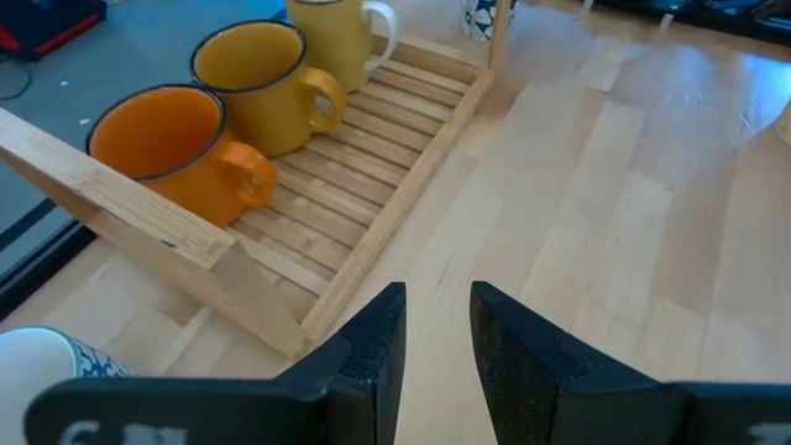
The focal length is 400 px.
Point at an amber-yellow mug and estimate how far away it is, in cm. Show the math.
Location: (249, 67)
Edge pixels: (226, 27), (309, 138)
Size in pixels = √((309 − 226)² + (138 − 27)²) = 139 px
Real size ≈ 13.3 cm
Depth = focal length × real size / size in pixels = 400 × 13.3 / 139 = 38.3 cm
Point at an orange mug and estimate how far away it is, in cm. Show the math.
Location: (161, 137)
Edge pixels: (115, 105), (272, 191)
Size in pixels = √((272 − 115)² + (191 − 105)²) = 179 px
Real size ≈ 14.5 cm
Depth = focal length × real size / size in pixels = 400 × 14.5 / 179 = 32.4 cm
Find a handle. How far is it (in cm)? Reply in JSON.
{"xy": [319, 80], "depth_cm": 37.5}
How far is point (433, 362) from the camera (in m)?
0.311
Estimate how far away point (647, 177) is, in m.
0.407
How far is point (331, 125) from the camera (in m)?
0.414
